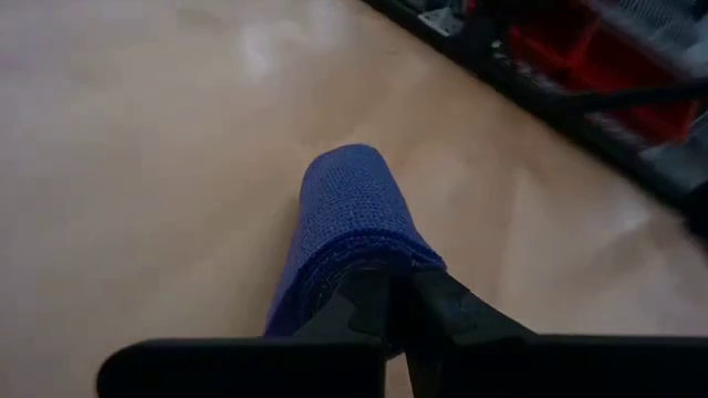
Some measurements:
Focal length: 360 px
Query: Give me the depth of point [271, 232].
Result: 0.168 metres
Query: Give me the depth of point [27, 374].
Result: 0.098 metres
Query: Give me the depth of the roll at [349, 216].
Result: 0.102 metres
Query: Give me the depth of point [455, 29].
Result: 0.495 metres
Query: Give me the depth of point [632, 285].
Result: 0.295 metres
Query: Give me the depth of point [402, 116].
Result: 0.315 metres
